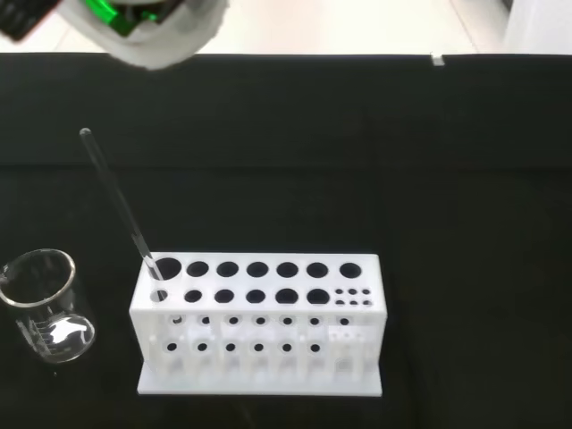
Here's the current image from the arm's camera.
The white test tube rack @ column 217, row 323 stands 88 mm high.
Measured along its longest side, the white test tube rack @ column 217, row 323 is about 226 mm.
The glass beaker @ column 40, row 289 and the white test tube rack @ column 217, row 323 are 183 mm apart.
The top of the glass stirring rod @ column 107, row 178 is 241 mm above the work surface.
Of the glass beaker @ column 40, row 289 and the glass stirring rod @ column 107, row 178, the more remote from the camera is the glass beaker.
